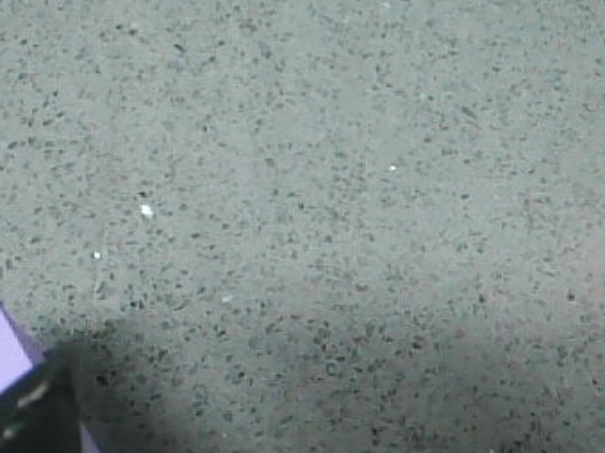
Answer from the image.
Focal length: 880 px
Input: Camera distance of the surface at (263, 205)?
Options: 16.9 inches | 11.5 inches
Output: 11.5 inches
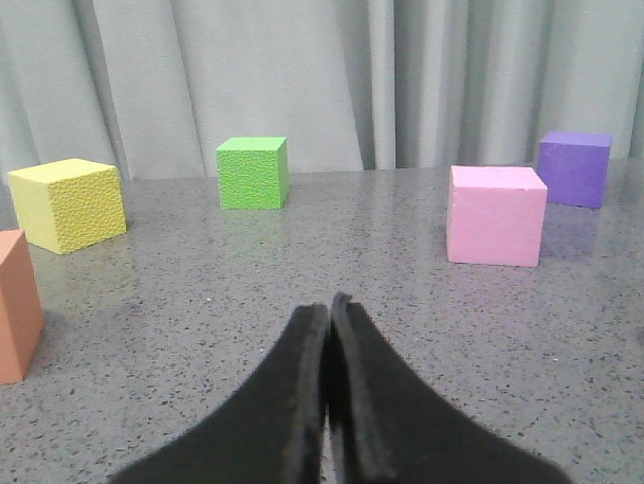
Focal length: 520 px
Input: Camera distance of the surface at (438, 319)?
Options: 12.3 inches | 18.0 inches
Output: 12.3 inches
